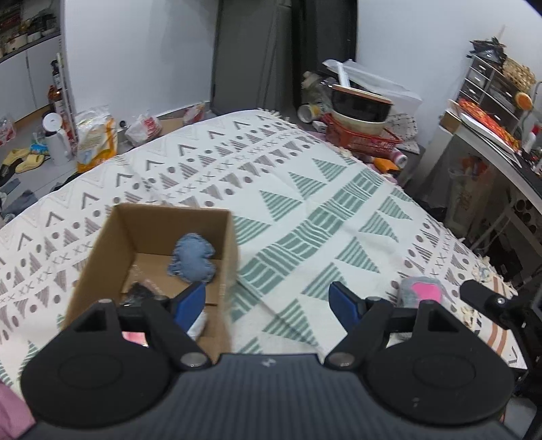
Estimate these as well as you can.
Of the surface at [461, 87] and the surface at [190, 85], the shallower in depth is the surface at [461, 87].
Judging by eye, the surface at [219, 119] is 60 cm from the camera.
Of the surface at [373, 133] and the surface at [229, 33], the one nearer the lens is the surface at [373, 133].
Between the surface at [461, 87] and the surface at [190, 85], the distance is 145 cm.
The distance between the lens and the surface at [264, 124] is 61 cm.
